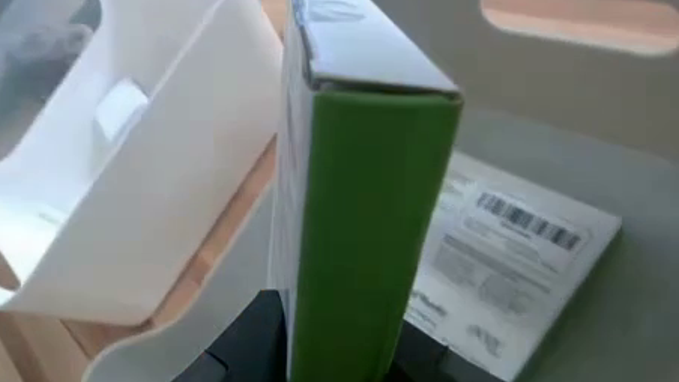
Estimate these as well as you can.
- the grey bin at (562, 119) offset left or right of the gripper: right: 10 centimetres
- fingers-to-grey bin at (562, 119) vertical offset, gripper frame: up: 3 centimetres
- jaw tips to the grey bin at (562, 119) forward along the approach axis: 8 centimetres
